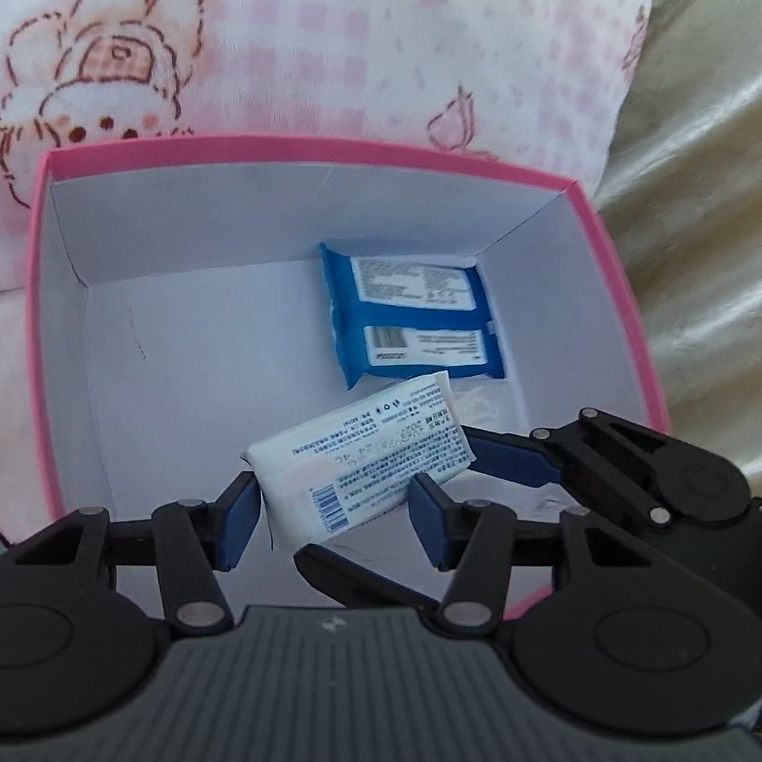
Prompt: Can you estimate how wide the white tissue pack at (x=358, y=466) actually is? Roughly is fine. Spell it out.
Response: Thirty-eight millimetres

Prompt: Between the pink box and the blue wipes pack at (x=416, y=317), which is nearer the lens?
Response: The pink box

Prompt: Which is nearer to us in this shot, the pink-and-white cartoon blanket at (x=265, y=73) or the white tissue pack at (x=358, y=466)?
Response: The white tissue pack

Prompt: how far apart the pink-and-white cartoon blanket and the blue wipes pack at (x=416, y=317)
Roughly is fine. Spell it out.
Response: One hundred sixty-one millimetres

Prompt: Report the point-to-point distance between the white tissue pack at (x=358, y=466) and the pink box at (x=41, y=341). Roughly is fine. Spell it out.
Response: One hundred seven millimetres

